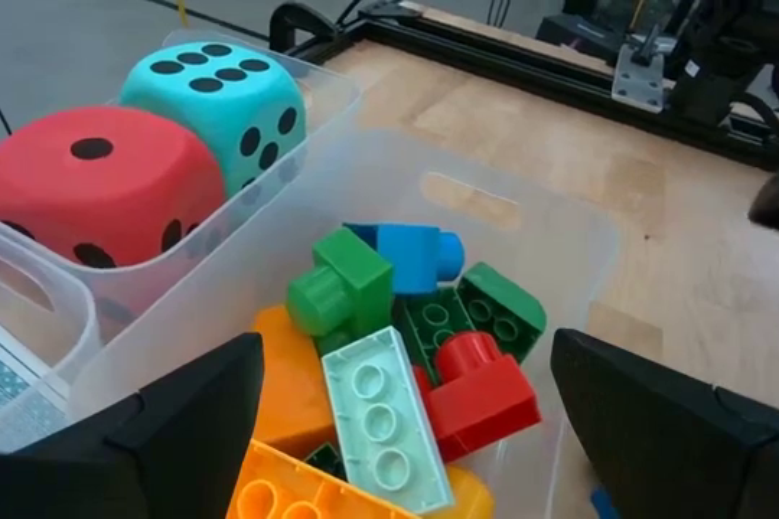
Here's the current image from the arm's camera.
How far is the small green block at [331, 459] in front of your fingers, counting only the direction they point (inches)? Around 1.6 in to go.
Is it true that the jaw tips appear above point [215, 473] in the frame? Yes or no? Yes.
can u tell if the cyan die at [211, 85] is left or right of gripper left
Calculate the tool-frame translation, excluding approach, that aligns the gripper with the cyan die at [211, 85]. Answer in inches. The in-plane displacement from the gripper axis to the cyan die at [211, 85] amounts to 3.5 in left and 2.4 in up.
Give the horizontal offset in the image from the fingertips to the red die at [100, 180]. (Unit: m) Roughly 0.114 m left for the red die at [100, 180].
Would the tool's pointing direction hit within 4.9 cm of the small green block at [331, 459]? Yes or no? No.
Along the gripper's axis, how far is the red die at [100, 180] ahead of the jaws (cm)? Looks like 8.8 cm.
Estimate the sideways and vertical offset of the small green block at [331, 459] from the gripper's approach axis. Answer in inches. The sideways and vertical offset from the gripper's axis to the small green block at [331, 459] is 0.9 in left and 2.8 in down.
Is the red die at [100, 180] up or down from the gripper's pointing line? To aim directly at the red die at [100, 180], the end effector must shift, in its own frame, up.
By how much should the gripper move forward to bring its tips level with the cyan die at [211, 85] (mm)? About 161 mm.
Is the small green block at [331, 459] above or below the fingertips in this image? The small green block at [331, 459] appears below the fingertips in the image.
